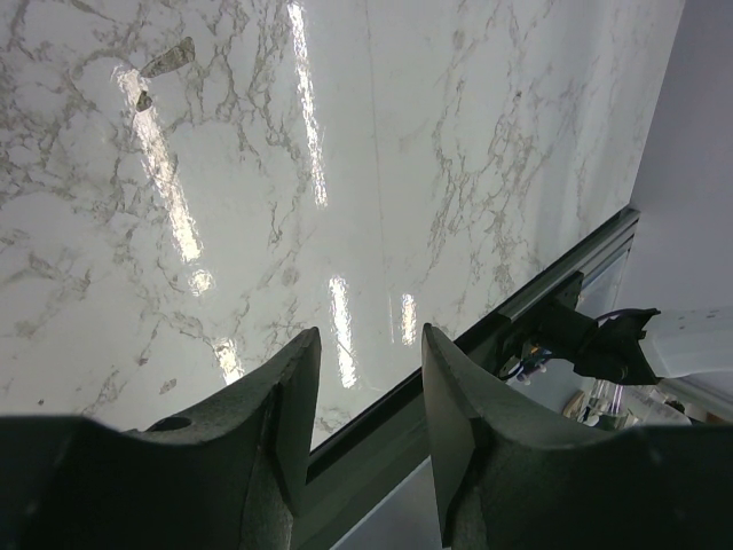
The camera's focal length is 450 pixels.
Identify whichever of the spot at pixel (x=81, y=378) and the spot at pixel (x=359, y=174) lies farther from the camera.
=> The spot at pixel (x=359, y=174)
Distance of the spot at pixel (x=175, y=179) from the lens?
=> 0.209 m
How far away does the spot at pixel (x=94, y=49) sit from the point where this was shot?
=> 0.170 m
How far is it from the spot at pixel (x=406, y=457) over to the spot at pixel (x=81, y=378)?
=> 0.352 m
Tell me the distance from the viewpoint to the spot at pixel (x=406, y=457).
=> 0.483 m
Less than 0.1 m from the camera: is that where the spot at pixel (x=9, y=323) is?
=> Nope
